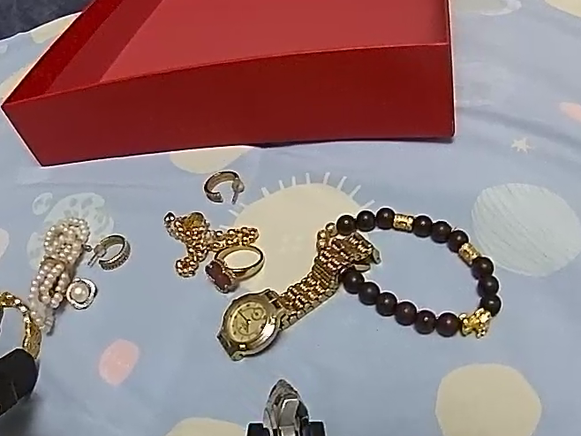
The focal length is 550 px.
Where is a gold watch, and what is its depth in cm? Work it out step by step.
Position in the image: (252, 323)
Opposite edges: (222, 346), (361, 236)
Size in the image = √((361 − 222)² + (346 − 236)²) = 177 px
Actual size ≈ 7.0 cm
Depth = focal length × actual size ÷ size in the image = 550 × 7.0 ÷ 177 = 21.8 cm
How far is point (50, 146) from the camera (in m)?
0.283
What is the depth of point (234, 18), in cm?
35.5
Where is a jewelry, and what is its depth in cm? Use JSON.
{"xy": [428, 323], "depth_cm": 18.3}
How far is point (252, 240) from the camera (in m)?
0.228
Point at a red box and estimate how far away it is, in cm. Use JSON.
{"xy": [296, 27], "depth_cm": 32.5}
